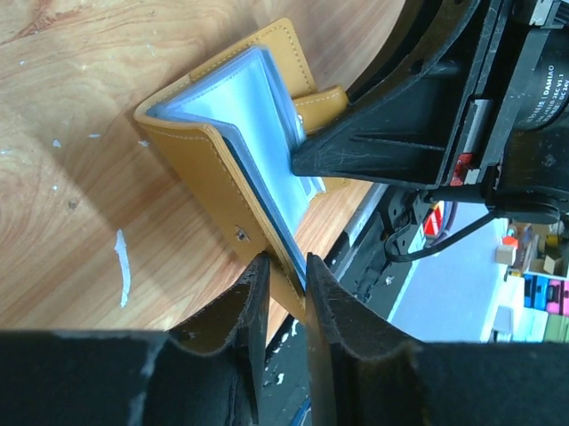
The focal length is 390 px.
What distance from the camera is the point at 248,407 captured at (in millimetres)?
66

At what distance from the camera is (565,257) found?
3969 mm

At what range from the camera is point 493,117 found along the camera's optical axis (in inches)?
7.09

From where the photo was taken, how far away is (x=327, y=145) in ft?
0.652

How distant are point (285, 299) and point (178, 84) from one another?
4.25 inches

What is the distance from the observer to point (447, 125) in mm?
186

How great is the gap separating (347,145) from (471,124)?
61 millimetres

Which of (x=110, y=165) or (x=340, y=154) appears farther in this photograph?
(x=340, y=154)

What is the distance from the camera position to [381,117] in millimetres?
192

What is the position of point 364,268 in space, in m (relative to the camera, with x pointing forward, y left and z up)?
(0.336, -0.070, -0.049)

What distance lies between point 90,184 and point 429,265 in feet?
1.325

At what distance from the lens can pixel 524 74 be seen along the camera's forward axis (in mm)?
166

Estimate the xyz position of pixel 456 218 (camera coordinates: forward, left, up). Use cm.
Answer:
(51.5, -23.3, -0.8)

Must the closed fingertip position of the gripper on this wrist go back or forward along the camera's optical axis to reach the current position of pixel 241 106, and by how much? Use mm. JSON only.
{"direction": "forward", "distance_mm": 23}

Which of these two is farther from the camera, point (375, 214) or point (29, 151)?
point (375, 214)

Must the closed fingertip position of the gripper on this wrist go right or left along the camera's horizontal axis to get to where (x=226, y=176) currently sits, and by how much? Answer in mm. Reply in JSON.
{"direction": "left", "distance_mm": 22}

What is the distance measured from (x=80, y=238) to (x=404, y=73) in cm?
15.7

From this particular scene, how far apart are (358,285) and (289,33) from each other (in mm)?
213

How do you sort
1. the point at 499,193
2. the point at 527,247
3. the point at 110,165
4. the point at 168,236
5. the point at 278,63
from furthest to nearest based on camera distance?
the point at 527,247, the point at 499,193, the point at 278,63, the point at 168,236, the point at 110,165

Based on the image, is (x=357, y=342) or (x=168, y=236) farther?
(x=168, y=236)

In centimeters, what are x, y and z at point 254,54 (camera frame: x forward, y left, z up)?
(17.4, 1.3, 7.1)

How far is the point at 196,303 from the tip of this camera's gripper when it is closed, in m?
0.072

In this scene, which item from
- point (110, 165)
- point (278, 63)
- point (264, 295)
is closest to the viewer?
point (264, 295)

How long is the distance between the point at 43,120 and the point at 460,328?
626 millimetres

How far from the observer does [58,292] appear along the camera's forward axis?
146mm

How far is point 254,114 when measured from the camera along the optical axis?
17.9 centimetres

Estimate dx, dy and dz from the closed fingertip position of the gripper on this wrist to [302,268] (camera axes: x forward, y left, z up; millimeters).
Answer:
(-3, -6, -2)
